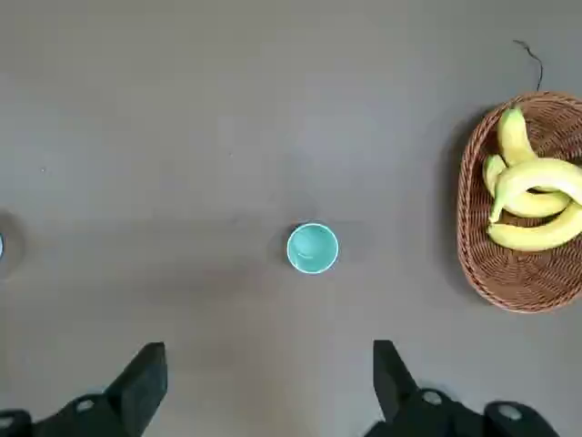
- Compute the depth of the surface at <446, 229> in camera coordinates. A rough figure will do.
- About 24 in.
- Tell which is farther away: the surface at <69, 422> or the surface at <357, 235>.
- The surface at <357, 235>.
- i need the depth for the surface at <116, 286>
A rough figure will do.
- About 24 in.
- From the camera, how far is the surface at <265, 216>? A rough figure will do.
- About 24 in.
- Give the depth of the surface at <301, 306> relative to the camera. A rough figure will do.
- About 25 in.
